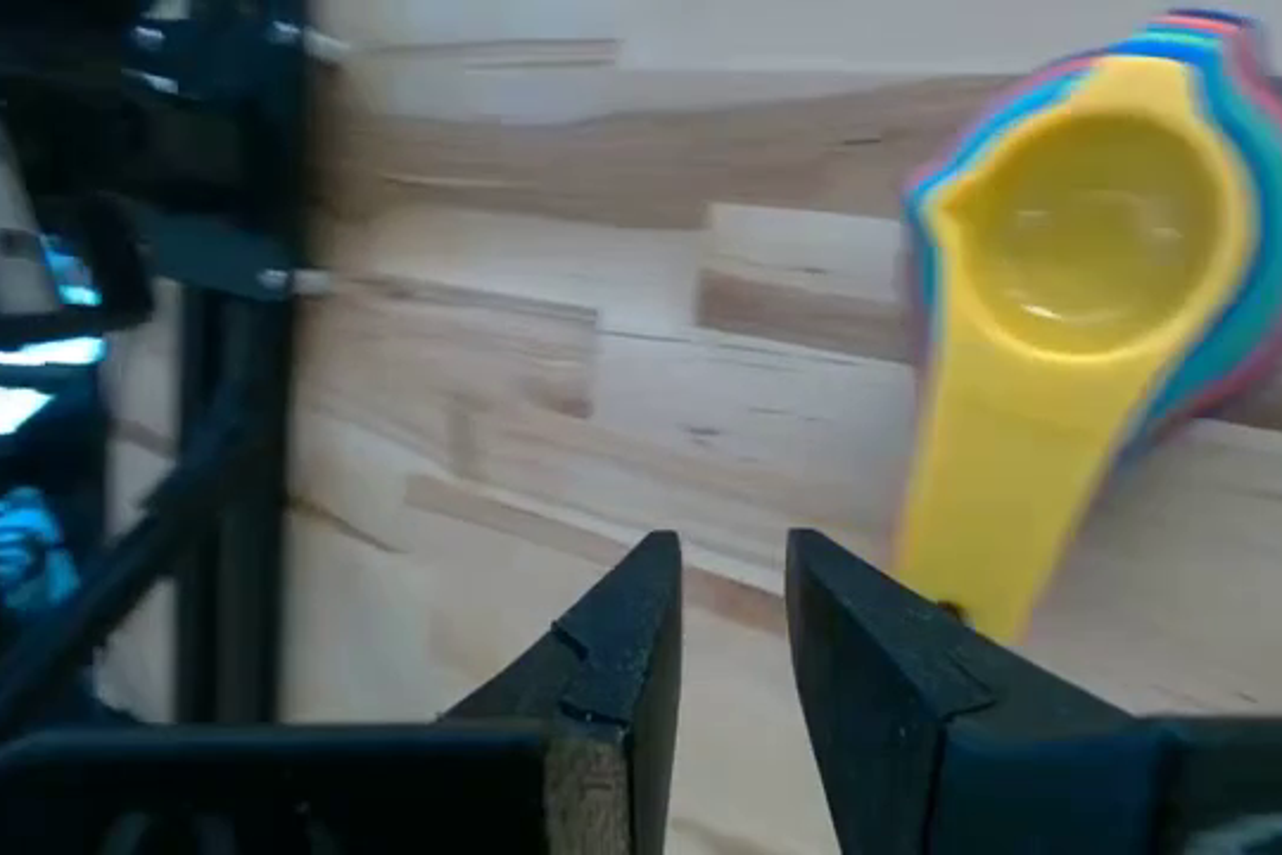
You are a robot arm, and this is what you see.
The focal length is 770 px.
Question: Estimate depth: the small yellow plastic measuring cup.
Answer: That's 16.4 cm.

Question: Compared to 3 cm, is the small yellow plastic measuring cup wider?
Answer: Yep

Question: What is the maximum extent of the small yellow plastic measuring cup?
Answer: I make the small yellow plastic measuring cup about 10.9 cm.

